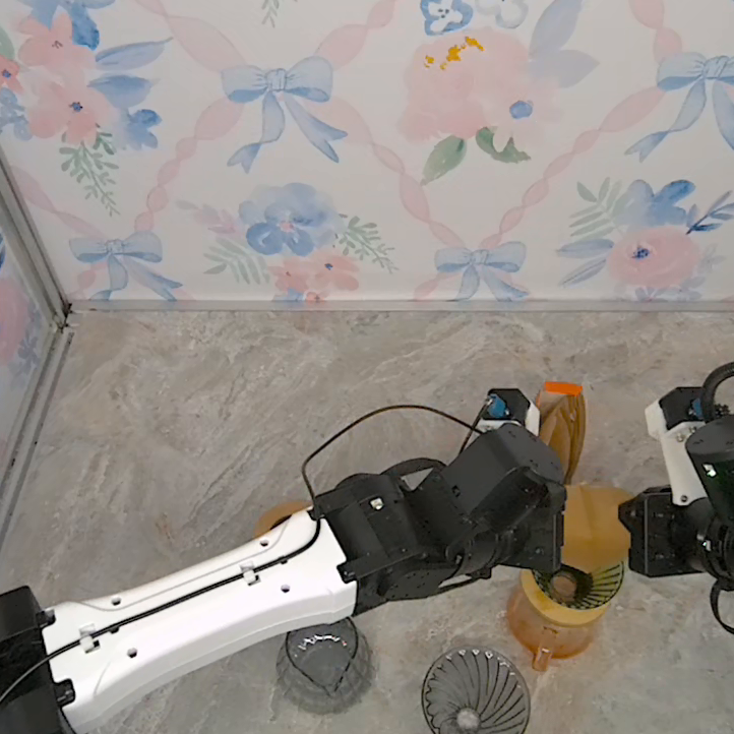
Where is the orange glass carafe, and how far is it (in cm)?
(547, 629), 83.4 cm
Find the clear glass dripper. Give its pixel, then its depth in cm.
(479, 705), 82.3 cm
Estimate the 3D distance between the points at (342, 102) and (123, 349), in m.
0.508
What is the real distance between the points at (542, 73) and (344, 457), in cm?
57.7
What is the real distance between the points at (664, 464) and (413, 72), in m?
0.631
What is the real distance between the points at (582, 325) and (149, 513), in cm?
72.4
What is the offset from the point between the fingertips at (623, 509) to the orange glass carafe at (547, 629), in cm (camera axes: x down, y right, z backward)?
15.4, -4.0, -13.4
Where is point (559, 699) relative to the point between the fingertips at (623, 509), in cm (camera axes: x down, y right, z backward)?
23.9, -2.2, -15.3
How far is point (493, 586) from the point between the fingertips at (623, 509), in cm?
29.0
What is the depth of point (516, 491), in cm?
51.7
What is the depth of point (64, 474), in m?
1.041
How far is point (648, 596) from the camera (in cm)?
93.6
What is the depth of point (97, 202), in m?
1.132
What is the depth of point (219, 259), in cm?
122.4
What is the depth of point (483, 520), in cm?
53.0
